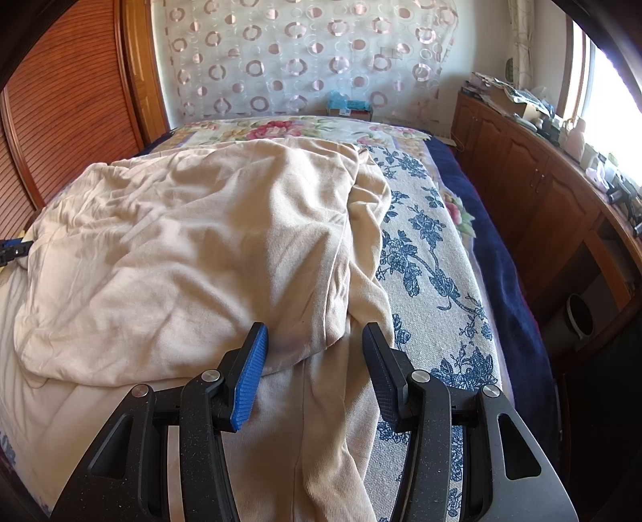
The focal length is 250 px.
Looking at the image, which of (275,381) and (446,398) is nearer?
(446,398)

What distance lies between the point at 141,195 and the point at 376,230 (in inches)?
8.76

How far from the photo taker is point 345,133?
99.9 cm

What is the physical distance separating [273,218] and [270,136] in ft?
3.252

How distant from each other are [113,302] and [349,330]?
147mm

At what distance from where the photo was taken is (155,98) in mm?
1410

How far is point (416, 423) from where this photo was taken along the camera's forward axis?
59 millimetres

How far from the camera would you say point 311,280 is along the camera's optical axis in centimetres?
12.0

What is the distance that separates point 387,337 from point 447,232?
4.58 inches

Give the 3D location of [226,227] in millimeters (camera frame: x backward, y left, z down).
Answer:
(-149, 56, -24)

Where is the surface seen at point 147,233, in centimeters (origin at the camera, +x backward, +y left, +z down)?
(-15.6, 12.6, -2.5)

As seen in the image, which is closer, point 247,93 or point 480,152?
point 480,152

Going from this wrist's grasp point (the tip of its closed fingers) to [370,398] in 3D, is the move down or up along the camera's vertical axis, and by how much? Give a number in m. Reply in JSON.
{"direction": "down", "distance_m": 0.025}

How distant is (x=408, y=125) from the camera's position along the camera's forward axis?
1.616 m

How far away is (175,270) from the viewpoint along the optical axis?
0.451 ft

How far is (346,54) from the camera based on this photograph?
1291 millimetres

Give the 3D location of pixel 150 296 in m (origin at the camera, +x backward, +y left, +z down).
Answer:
(-0.126, 0.100, 0.019)

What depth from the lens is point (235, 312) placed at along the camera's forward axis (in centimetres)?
12.2

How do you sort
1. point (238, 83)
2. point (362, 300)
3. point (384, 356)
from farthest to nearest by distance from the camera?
point (238, 83)
point (362, 300)
point (384, 356)

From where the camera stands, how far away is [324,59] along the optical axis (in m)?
1.341

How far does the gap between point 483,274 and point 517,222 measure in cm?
83.9

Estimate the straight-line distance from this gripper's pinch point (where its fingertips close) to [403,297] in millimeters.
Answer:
56

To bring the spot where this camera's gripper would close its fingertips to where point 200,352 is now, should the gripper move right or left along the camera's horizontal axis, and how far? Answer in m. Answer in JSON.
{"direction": "left", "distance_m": 0.058}

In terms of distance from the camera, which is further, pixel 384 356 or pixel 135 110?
pixel 135 110

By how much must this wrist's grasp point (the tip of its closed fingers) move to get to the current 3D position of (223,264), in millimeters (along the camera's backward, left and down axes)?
(-8, 54, -37)

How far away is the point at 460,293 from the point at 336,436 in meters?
0.115

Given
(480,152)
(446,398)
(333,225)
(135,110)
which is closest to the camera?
(446,398)
